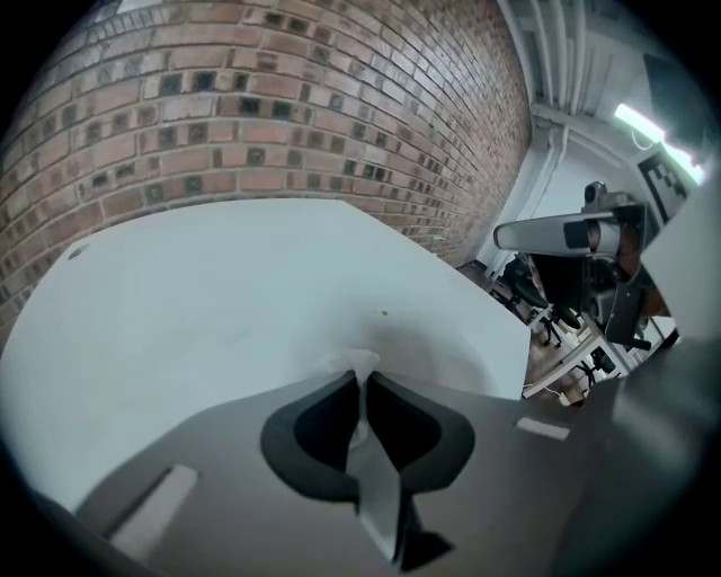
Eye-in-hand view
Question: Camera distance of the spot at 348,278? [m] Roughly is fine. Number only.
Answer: 0.20

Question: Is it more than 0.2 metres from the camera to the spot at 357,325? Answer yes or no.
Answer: No.

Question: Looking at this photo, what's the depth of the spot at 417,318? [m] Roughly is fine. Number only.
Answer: 0.17

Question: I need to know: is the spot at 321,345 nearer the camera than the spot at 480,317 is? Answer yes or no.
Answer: Yes.

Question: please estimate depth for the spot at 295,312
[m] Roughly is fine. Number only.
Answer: 0.14

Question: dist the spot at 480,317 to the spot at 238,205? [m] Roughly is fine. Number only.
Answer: 0.51

